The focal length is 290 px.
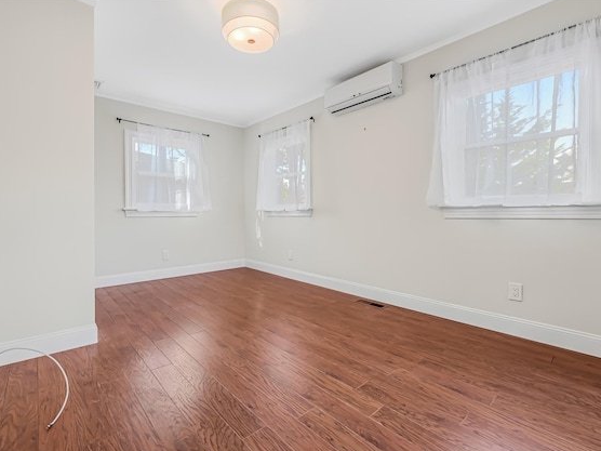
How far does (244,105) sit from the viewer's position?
402 centimetres

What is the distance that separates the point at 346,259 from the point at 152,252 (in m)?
2.62

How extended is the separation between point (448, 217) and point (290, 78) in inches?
85.5

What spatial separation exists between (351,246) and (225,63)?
7.54 feet

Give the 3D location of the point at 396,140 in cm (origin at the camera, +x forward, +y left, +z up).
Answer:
(290, -92, 83)

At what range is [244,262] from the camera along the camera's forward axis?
5.00m

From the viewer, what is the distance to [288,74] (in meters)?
3.12

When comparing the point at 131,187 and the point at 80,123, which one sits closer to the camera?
the point at 80,123

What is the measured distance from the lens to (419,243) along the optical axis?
9.06 ft

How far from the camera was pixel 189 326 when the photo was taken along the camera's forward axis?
2.35m

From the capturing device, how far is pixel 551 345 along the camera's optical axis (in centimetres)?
206

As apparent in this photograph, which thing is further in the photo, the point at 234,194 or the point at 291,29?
the point at 234,194

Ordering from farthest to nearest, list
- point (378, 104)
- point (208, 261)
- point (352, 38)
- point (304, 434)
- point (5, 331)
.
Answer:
point (208, 261) > point (378, 104) > point (352, 38) > point (5, 331) > point (304, 434)

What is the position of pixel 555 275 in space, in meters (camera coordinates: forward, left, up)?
(2.07, -1.72, -0.34)

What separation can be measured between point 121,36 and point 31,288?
6.76ft

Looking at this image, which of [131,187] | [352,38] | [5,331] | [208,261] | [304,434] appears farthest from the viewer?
[208,261]

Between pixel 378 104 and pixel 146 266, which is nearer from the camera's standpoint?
pixel 378 104

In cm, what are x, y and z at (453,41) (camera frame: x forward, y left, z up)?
(253, -128, 154)

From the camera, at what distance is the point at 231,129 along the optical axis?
482cm

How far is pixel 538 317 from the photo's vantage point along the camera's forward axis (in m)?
2.13

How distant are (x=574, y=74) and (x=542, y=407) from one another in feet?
6.48

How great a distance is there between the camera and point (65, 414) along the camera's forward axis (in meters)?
1.27

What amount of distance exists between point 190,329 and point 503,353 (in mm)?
2186
